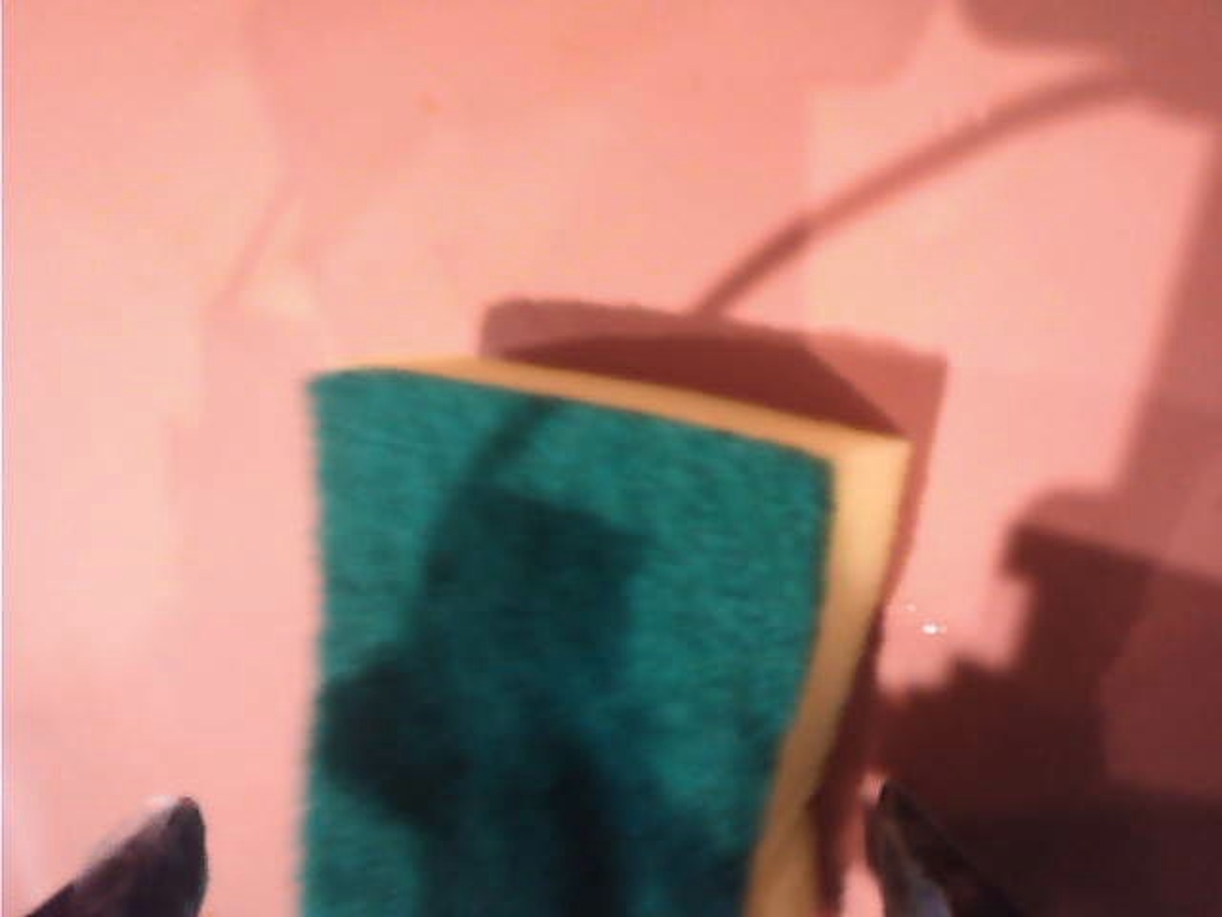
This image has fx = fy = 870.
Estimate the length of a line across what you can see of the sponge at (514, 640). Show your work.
True span: about 7.1 cm
Edge pixels: (324, 637), (860, 647)
Span in pixels = sqrt((860 - 324)^2 + (647 - 637)^2) = 536 px
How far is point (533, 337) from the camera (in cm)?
13.1
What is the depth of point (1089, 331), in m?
0.091
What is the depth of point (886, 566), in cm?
10.4
